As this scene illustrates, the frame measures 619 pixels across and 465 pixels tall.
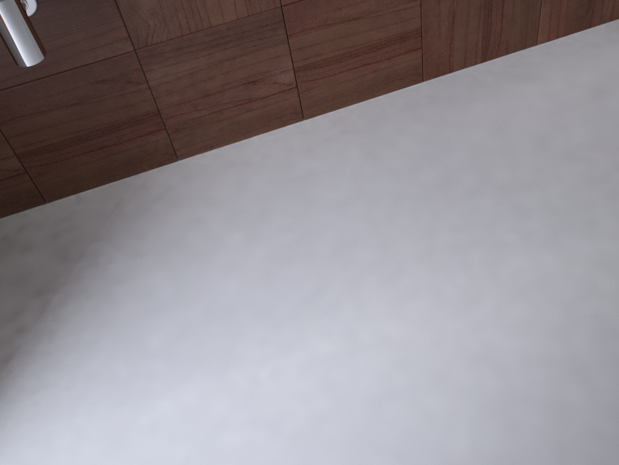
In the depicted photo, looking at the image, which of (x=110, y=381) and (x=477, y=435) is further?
(x=110, y=381)

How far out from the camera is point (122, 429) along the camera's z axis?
1301mm

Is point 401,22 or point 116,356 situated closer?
point 116,356

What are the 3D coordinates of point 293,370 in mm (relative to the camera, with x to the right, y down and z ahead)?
(-29, 254, 1326)

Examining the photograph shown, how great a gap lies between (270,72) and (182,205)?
1.17ft

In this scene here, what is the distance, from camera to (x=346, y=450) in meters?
1.21

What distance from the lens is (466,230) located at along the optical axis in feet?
4.84

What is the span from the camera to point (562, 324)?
130cm

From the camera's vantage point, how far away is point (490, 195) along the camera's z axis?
1.53 m

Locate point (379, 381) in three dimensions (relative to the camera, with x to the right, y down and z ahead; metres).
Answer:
(0.13, 0.27, 1.28)

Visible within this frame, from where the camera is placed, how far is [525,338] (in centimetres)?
130

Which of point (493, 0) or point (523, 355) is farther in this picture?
point (493, 0)

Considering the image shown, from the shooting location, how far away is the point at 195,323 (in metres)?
1.42

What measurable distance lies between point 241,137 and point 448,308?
680 mm

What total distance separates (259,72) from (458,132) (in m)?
0.48

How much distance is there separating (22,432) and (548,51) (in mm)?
1469

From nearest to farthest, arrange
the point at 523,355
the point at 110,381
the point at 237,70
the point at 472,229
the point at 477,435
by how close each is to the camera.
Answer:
the point at 477,435, the point at 523,355, the point at 110,381, the point at 472,229, the point at 237,70

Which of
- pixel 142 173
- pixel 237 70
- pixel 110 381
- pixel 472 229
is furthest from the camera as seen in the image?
pixel 142 173

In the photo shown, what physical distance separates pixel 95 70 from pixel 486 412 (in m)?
1.01

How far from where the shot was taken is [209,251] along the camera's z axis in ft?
5.05

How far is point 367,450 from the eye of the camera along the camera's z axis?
121cm

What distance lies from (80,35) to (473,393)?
101 centimetres

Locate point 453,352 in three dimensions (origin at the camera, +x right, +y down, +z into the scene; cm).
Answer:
(26, 22, 130)
